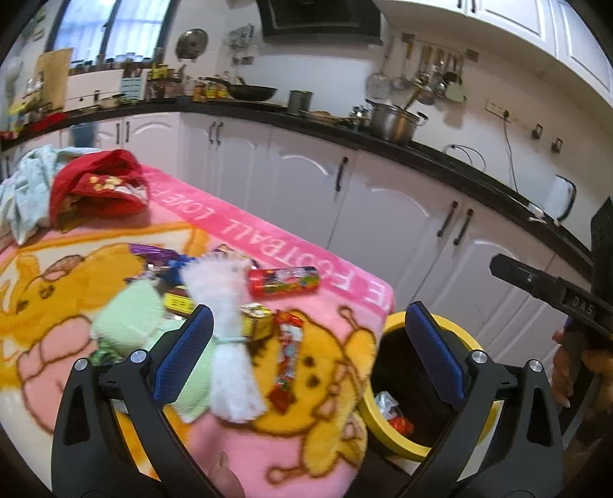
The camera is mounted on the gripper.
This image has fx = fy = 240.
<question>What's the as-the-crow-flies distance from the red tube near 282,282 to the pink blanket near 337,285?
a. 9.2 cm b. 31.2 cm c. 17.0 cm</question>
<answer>a. 9.2 cm</answer>
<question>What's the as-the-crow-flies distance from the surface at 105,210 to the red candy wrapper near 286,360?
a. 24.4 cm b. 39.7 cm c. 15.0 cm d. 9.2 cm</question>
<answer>b. 39.7 cm</answer>
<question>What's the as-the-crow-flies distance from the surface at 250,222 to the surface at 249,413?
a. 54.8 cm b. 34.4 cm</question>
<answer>b. 34.4 cm</answer>
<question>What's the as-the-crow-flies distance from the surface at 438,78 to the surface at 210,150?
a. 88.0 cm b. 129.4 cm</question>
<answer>b. 129.4 cm</answer>
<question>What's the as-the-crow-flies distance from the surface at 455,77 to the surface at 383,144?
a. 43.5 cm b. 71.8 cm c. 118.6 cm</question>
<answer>b. 71.8 cm</answer>
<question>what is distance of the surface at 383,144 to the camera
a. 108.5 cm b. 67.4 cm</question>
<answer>b. 67.4 cm</answer>
